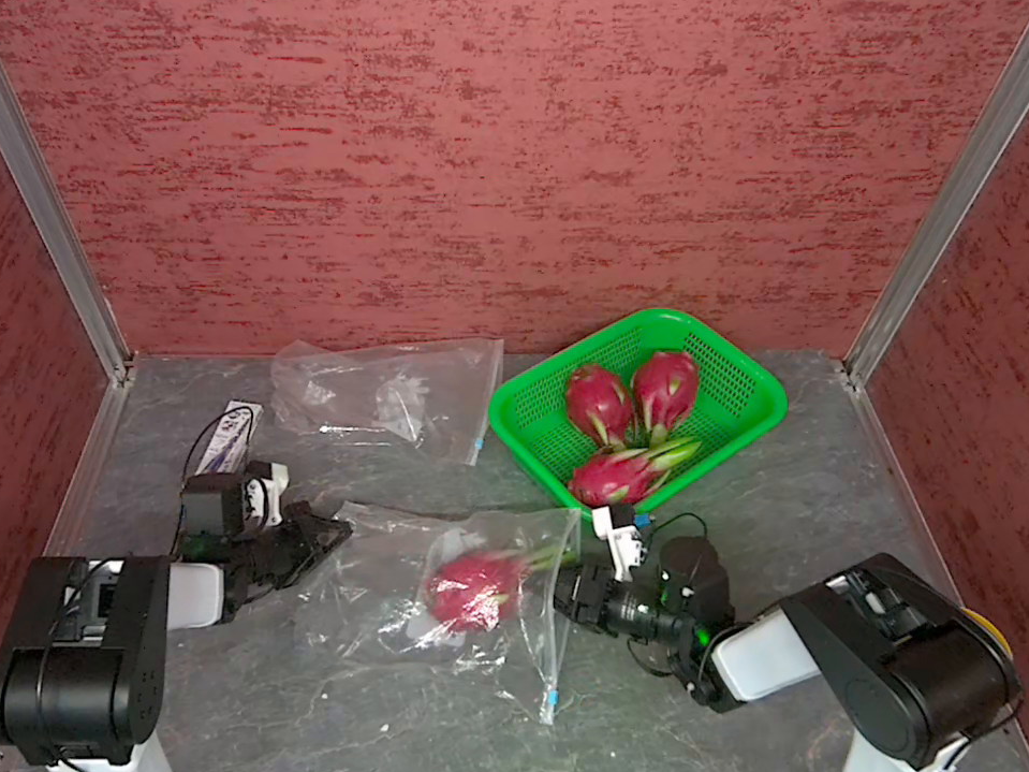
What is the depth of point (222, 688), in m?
0.901
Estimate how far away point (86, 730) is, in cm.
48.9
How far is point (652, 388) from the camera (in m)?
1.109
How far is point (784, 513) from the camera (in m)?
1.060
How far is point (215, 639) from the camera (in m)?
0.939
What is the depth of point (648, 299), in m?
1.163
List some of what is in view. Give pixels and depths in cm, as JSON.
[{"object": "green plastic basket", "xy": [739, 398], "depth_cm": 113.0}]
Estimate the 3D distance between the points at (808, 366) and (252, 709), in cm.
96.6
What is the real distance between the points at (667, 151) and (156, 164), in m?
0.657
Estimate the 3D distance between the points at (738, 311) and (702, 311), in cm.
5.8
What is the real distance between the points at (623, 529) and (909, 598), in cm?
35.5
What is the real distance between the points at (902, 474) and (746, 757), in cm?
55.2
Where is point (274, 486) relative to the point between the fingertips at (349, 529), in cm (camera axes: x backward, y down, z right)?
4.0, -5.6, -8.4
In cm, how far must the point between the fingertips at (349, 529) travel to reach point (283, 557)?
12.0
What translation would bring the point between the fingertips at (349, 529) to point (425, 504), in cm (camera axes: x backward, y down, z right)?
-9.3, -2.4, 9.2
